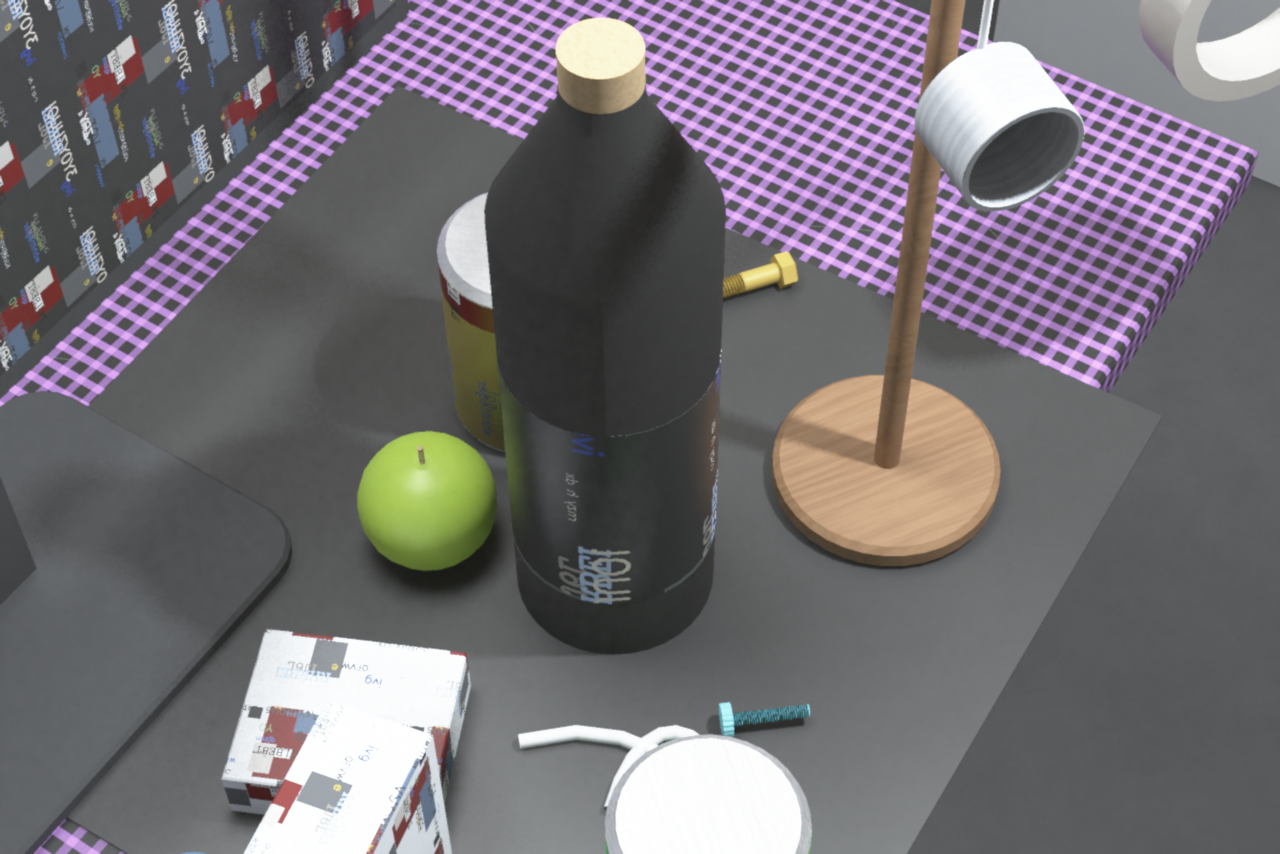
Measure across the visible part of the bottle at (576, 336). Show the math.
Real span ≈ 8.5 cm
Opposite edges: (495, 336), (721, 336)
Span in the image = 721 - 495 = 226 px
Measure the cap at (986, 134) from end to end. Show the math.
Real span ≈ 4.0 cm
Opposite edges: (942, 168), (1054, 84)
Span in the image = √((1054 - 942)² + (168 - 84)²) = 140 px
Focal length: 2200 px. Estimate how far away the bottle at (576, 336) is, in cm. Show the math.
Depth = focal length × real span / span in the image = 2200 × 8.5 / 226 = 82.7 cm
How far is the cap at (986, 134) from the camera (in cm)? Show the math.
Depth = focal length × real span / span in the image = 2200 × 4.0 / 140 = 62.9 cm
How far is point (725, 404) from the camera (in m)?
1.041
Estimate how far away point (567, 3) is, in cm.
121.8
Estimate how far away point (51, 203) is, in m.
0.853
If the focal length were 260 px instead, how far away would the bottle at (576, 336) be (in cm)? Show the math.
Depth = focal length × real span / span in the image = 260 × 8.5 / 226 = 9.8 cm
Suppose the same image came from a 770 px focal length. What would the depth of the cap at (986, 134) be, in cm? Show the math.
Depth = focal length × real span / span in the image = 770 × 4.0 / 140 = 22.0 cm
